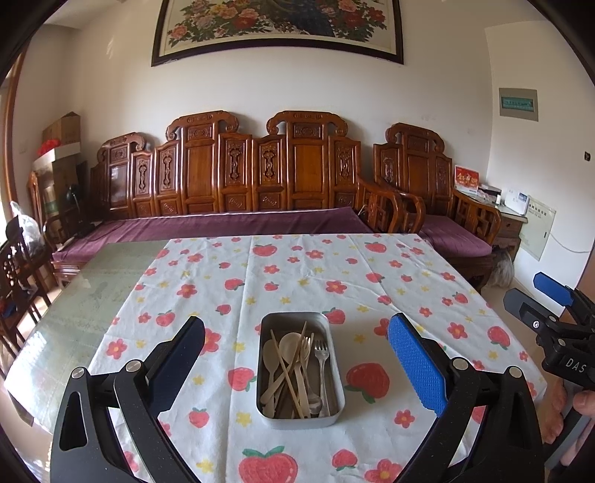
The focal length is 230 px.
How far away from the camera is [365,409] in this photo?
29.0cm

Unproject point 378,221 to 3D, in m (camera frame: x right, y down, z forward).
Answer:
(0.423, -0.166, 1.139)

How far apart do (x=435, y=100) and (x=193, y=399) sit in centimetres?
211.9

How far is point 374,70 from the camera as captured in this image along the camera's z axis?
114.7 centimetres

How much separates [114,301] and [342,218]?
3.844 ft

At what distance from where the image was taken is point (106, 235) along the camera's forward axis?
42.91 inches

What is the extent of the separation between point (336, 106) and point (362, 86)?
0.857ft

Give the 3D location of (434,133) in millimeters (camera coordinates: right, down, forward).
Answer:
(1038, -900, 1322)

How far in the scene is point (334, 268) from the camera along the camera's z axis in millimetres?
651

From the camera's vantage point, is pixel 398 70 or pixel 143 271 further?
pixel 398 70

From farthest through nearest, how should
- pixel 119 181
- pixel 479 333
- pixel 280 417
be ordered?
pixel 119 181, pixel 479 333, pixel 280 417

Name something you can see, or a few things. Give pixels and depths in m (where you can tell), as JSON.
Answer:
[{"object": "metal fork", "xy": [322, 357], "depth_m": 0.370}, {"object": "wooden chair", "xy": [14, 275]}, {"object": "grey metal box", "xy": [299, 419]}, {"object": "glass-topped table", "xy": [93, 297]}, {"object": "carved wooden sofa", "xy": [260, 178], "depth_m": 1.375}, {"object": "strawberry-print tablecloth", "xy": [298, 275], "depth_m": 0.618}]

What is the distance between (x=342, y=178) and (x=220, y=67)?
45.22 inches

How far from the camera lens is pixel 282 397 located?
31.3 cm

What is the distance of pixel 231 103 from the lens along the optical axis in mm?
1218

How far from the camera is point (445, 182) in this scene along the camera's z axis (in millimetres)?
1439

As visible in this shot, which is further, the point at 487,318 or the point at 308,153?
the point at 308,153

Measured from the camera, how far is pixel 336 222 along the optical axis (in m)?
1.238
